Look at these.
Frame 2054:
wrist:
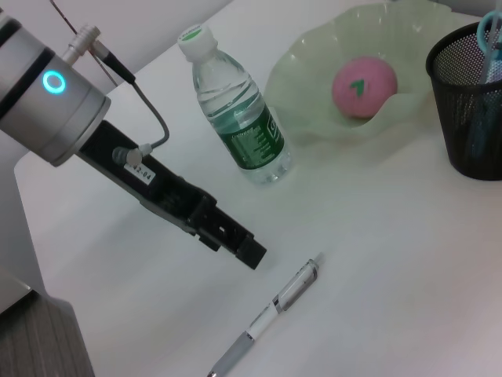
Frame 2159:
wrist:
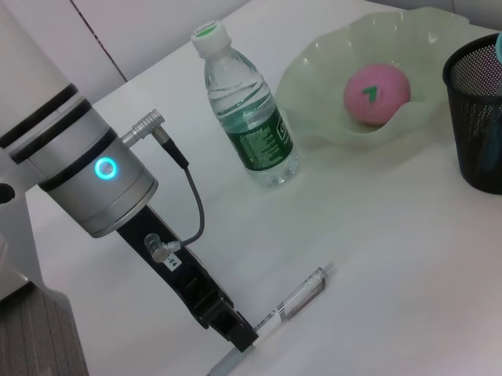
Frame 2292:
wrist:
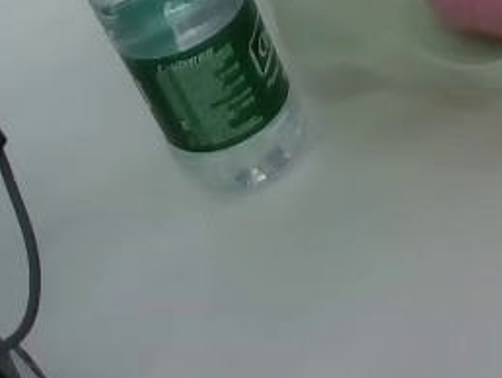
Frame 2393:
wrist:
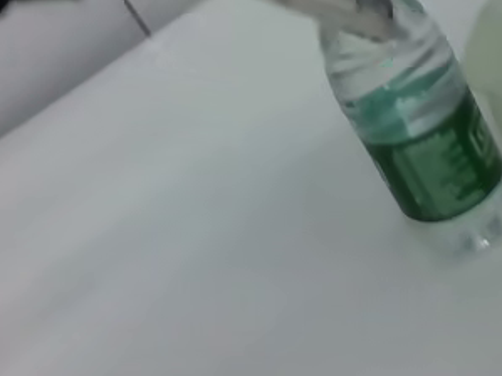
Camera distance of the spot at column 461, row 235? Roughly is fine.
~50 cm.
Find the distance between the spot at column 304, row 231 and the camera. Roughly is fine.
~60 cm.
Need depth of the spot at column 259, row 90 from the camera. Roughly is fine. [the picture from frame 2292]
~48 cm.
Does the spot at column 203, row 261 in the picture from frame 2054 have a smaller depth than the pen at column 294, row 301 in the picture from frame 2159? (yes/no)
No.
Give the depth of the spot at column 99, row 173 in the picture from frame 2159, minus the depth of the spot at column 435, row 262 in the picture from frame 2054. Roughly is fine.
-10 cm.
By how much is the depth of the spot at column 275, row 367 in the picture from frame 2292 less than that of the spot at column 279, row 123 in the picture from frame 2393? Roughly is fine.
27 cm.
